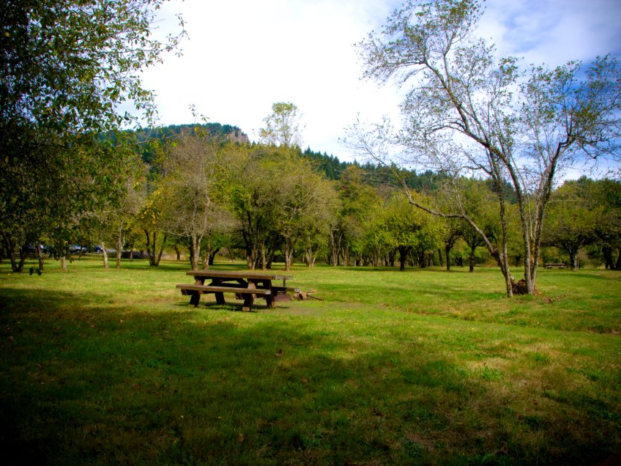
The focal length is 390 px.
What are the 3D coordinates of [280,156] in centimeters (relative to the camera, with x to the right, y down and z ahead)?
(-323, -808, 4110)

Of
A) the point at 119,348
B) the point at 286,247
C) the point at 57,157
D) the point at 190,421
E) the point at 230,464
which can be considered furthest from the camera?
the point at 286,247

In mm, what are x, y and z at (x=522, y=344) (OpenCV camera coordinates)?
(4627, 2426, 8713)

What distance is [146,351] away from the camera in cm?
700

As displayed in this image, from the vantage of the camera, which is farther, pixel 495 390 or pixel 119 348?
pixel 119 348

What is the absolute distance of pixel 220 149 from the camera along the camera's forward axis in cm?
3560

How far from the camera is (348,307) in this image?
1397 centimetres

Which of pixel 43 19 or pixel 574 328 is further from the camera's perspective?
pixel 574 328

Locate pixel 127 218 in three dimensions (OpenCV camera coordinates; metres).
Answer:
(-15.75, -1.23, 32.95)

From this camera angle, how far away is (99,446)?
382 centimetres

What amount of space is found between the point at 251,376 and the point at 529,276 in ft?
49.9

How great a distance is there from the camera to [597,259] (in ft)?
240

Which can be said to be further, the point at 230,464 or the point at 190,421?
the point at 190,421

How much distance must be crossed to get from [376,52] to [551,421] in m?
16.9

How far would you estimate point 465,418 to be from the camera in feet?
15.4

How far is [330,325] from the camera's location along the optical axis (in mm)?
9782

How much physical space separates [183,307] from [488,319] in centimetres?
1007

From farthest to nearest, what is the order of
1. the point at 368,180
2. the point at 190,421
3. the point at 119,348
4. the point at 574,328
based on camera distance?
1. the point at 368,180
2. the point at 574,328
3. the point at 119,348
4. the point at 190,421

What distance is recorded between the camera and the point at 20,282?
59.8 feet

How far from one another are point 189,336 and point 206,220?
24581mm

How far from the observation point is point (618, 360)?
7487mm

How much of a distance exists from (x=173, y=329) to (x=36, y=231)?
4469mm

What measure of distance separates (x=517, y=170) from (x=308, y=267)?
115 feet
